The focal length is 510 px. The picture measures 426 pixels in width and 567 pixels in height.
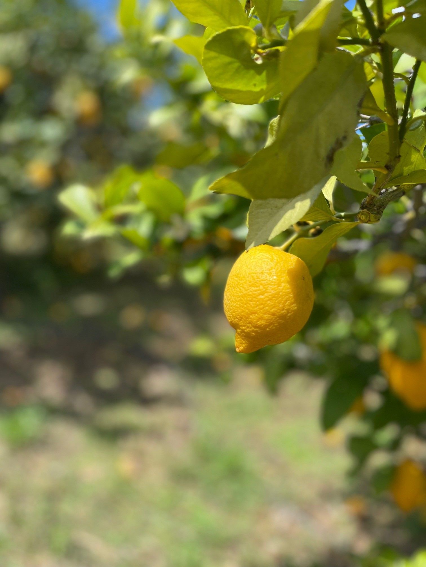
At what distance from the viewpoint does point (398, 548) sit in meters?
1.55

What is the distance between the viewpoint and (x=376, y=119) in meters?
0.38

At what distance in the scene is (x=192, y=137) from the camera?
3.96 ft

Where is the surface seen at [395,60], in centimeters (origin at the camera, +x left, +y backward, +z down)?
(-14, -38, -17)

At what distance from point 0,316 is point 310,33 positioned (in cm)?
305

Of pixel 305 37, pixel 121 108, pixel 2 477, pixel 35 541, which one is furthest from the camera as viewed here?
pixel 121 108

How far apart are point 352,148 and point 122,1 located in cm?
58

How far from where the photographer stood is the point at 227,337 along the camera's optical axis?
142 cm

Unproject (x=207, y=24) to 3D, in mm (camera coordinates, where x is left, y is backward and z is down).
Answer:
(4, -332, -169)

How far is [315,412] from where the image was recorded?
236cm

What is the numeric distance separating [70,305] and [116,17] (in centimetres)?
265

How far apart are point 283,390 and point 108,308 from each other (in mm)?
1404

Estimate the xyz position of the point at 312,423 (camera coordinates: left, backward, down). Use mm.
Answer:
(-439, -2258, 621)

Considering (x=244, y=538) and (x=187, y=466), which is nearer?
(x=244, y=538)

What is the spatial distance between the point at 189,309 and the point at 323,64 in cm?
329

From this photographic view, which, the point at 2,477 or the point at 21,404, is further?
the point at 21,404

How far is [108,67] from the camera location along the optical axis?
2.87 metres

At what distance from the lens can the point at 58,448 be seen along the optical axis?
6.31ft

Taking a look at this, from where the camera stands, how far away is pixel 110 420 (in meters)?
2.18

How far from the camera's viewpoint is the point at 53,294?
3486mm

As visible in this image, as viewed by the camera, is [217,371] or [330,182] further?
[217,371]

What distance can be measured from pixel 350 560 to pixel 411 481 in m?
0.52

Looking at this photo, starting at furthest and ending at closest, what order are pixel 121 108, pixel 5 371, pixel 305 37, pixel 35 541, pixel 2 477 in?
pixel 121 108
pixel 5 371
pixel 2 477
pixel 35 541
pixel 305 37
